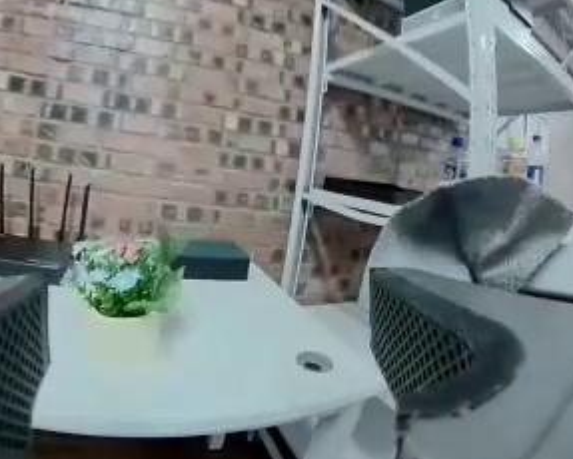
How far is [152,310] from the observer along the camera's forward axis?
0.433 m

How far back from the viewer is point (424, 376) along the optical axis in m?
0.077

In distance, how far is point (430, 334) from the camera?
0.072 meters

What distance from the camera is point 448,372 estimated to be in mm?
69

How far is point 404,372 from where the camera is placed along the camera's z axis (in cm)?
8.5
